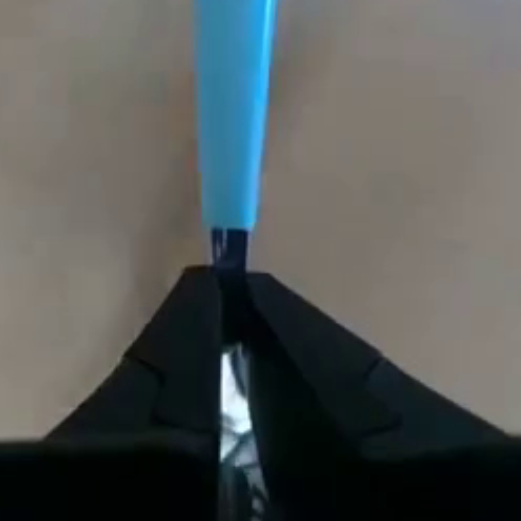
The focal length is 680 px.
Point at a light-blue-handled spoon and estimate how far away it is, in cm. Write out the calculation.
Position in the image: (244, 13)
Opposite edges: (195, 37), (271, 40)
Span in pixels = √((271 - 195)² + (40 - 37)²) = 76 px
Physical span ≈ 1.2 cm
Depth = focal length × physical span / span in pixels = 680 × 1.2 / 76 = 10.7 cm
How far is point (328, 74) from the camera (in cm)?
11.3
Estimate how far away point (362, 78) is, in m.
0.113
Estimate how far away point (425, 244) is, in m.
0.115
